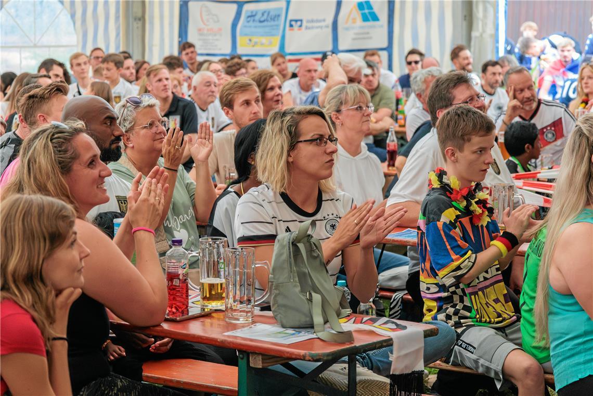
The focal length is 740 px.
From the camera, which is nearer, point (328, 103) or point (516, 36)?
point (328, 103)

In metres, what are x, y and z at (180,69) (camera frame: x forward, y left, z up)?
(10.29, 1.61, 1.79)

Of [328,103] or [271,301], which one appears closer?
[271,301]

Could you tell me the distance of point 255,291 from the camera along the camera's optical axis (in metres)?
2.69

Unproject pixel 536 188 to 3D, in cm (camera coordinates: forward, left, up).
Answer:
(456, -147, 6)

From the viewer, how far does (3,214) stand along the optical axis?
185cm

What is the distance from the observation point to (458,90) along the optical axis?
4414mm

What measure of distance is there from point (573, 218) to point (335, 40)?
10519 millimetres

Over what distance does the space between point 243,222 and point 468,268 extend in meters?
0.90

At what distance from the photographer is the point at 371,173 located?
490 centimetres

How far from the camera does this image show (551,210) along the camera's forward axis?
8.35ft

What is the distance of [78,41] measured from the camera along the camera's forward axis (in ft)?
46.0

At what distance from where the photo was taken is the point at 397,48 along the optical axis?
12211 millimetres

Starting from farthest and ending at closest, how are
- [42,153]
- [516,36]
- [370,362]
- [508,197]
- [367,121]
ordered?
[516,36], [367,121], [508,197], [370,362], [42,153]

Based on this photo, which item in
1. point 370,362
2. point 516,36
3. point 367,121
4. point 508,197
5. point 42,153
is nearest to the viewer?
point 42,153

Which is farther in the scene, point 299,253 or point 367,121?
point 367,121

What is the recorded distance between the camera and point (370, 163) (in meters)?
4.93

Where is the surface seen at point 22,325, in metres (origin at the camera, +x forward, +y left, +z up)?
(1.78, 0.66, -0.30)

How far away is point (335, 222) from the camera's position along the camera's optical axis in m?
3.13

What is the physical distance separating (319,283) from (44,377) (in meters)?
0.90

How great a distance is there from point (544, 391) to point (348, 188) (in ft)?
7.46

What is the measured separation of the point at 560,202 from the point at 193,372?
1.39m

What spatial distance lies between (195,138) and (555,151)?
2.98 m
